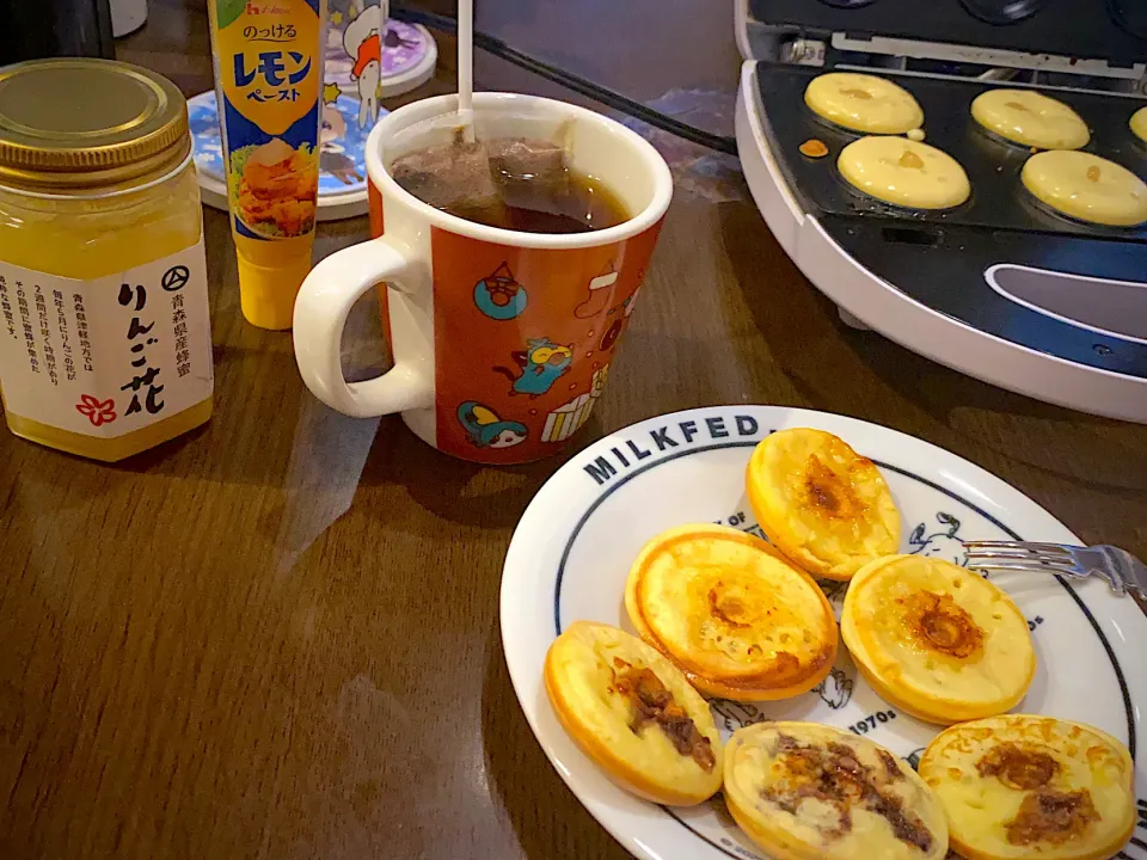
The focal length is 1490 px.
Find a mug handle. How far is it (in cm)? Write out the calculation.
Position in the image: (331, 321)
Edge pixels: (338, 252), (369, 417)
Apparent size = √((369 − 338)² + (417 − 252)²) = 168 px
Real size ≈ 4.5 cm
Distance = focal length × real size ÷ apparent size = 1490 × 4.5 ÷ 168 = 39.9 cm
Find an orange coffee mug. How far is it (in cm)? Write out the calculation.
Position in the image: (488, 290)
Edge pixels: (376, 412), (627, 129)
Apparent size = √((627 − 376)² + (412 − 129)²) = 378 px
Real size ≈ 10.6 cm
Distance = focal length × real size ÷ apparent size = 1490 × 10.6 ÷ 378 = 41.8 cm
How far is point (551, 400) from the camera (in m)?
0.435
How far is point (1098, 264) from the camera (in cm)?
49.4
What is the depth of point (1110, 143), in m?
0.562
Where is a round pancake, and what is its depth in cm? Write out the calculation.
Position in the image: (733, 613)
Edge pixels: (637, 560), (830, 668)
Apparent size = √((830 − 637)² + (668 − 560)²) = 221 px
Real size ≈ 5.8 cm
Distance = focal length × real size ÷ apparent size = 1490 × 5.8 ÷ 221 = 39.1 cm
